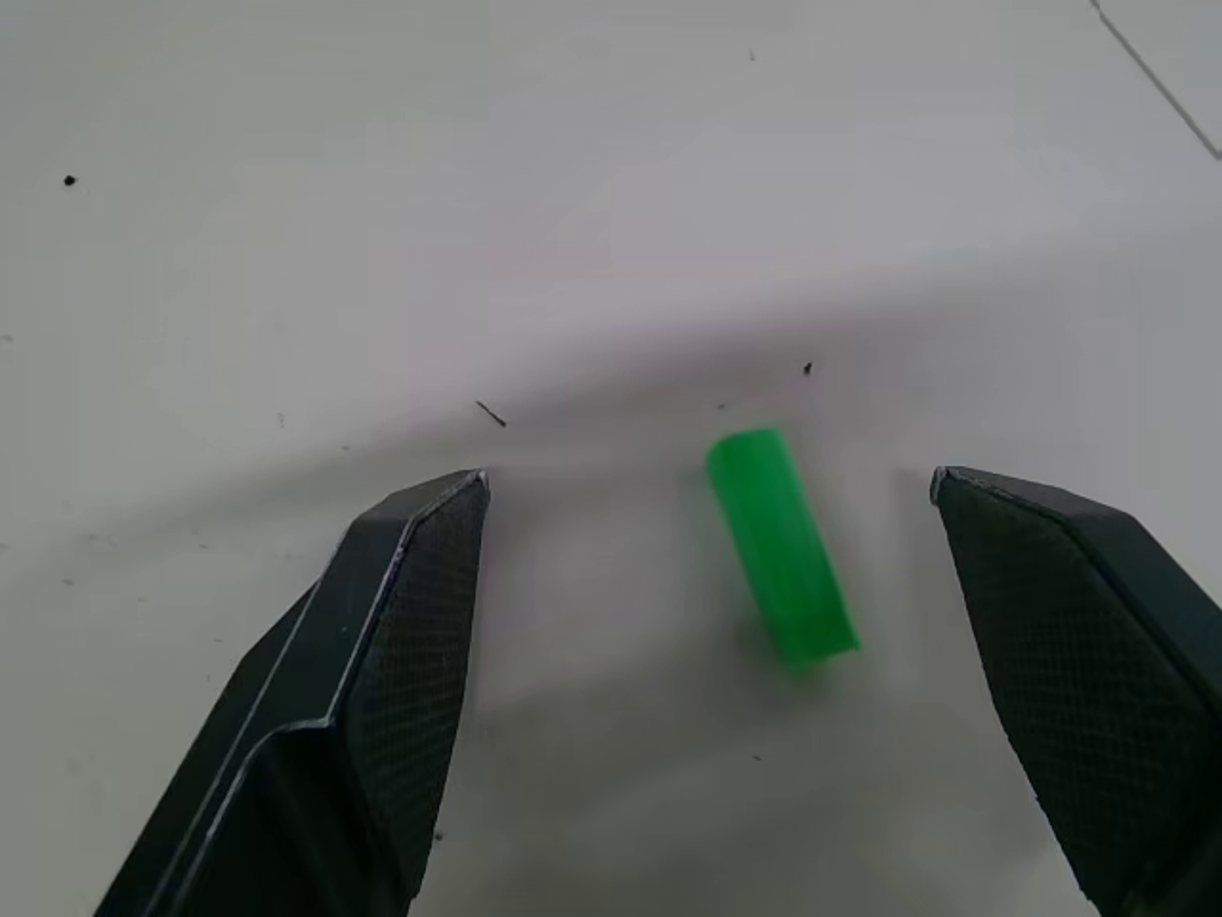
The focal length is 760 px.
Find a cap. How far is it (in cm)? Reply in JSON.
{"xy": [781, 543], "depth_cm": 10.6}
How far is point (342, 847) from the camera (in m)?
0.062
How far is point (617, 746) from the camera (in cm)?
9.5
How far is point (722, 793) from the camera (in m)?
0.094
